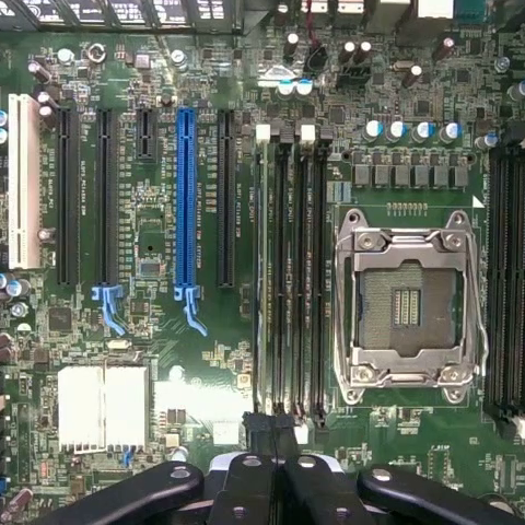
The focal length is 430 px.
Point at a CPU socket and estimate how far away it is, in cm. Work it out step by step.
Location: (408, 316)
Endpoints: (409, 229), (410, 387)
Span in the image = sqrt((410 - 409)^2 + (387 - 229)^2) = 158 px
Physical span: about 8.3 cm
Depth = focal length * physical span / span in the image = 430 * 8.3 / 158 = 22.6 cm
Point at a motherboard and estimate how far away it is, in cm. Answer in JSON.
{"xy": [299, 219], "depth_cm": 22.8}
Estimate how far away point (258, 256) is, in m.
0.228
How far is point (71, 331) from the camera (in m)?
0.229
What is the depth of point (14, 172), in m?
0.212
